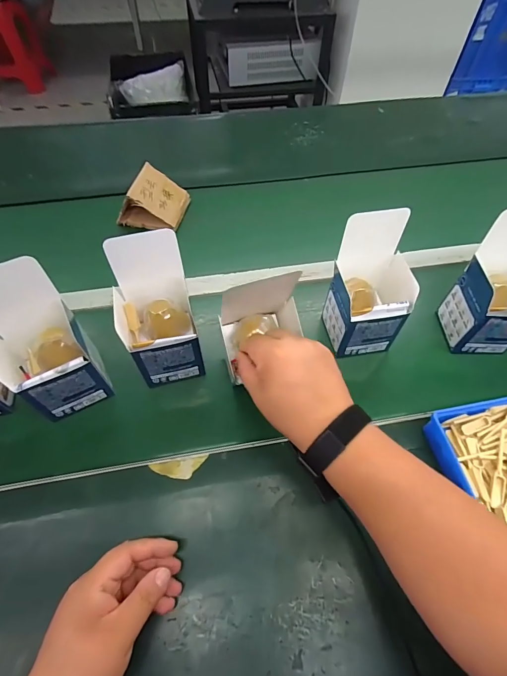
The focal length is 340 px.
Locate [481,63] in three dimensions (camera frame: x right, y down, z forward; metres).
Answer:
(1.244, -1.493, 1.869)

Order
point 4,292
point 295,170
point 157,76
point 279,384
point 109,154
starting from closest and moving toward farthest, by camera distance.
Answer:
point 279,384
point 4,292
point 295,170
point 109,154
point 157,76

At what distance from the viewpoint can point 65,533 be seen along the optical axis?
0.392 m

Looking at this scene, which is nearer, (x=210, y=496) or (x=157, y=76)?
(x=210, y=496)

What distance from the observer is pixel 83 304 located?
54.9 cm

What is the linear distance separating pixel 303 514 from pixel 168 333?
0.269 m

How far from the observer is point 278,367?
0.987 feet

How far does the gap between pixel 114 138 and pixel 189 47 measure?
179.2 cm

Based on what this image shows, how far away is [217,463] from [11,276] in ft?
1.010

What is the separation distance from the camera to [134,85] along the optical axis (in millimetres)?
2129

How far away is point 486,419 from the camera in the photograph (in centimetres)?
41.8

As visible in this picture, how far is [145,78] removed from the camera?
212.4cm

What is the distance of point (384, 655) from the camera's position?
0.315 m

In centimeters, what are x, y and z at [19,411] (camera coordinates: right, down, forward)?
(-30.6, 9.6, 44.9)

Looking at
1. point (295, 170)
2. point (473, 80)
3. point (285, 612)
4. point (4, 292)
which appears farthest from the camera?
point (473, 80)

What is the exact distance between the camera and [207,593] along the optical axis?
1.146ft

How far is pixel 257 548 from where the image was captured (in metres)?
0.371

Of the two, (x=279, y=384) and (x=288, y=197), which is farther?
(x=288, y=197)

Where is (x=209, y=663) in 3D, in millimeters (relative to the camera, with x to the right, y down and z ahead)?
(-40, 300, 316)

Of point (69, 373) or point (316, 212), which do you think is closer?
point (69, 373)

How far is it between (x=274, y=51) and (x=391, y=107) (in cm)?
120.0

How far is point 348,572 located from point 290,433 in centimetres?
17.4

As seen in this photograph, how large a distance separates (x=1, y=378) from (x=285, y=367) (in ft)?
0.991
